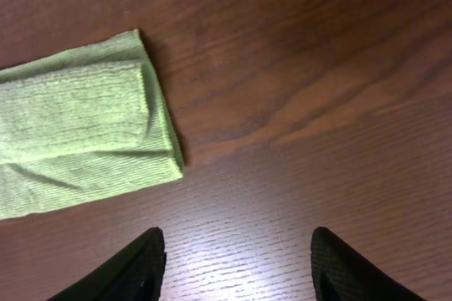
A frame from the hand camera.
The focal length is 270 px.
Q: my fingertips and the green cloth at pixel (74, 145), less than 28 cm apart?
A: Yes
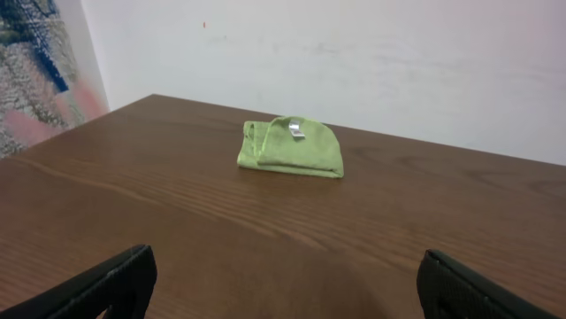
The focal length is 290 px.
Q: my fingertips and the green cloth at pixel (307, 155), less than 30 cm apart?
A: No
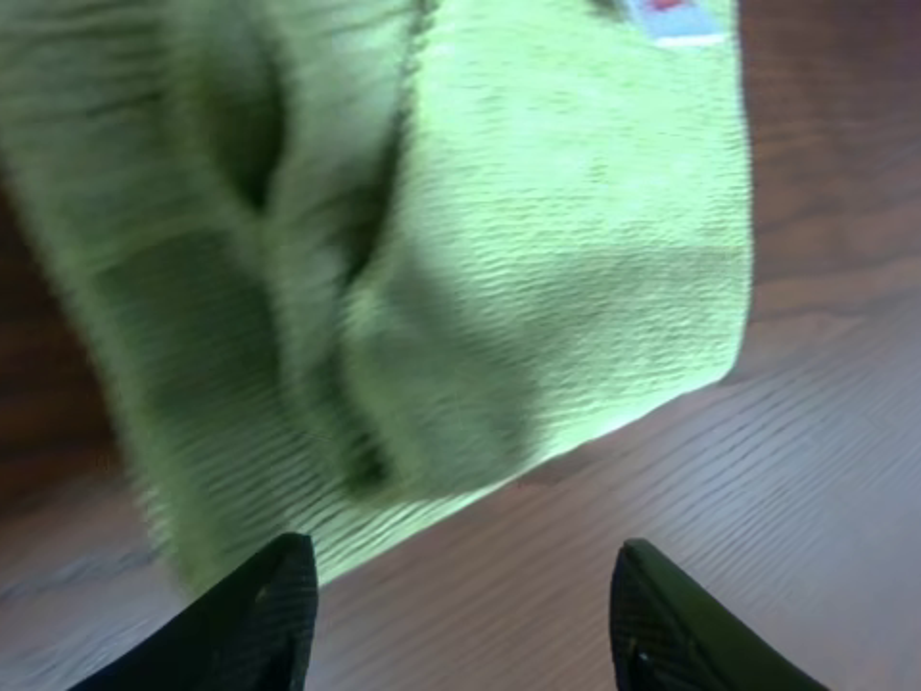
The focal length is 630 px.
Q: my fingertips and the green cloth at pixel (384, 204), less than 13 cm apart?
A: Yes
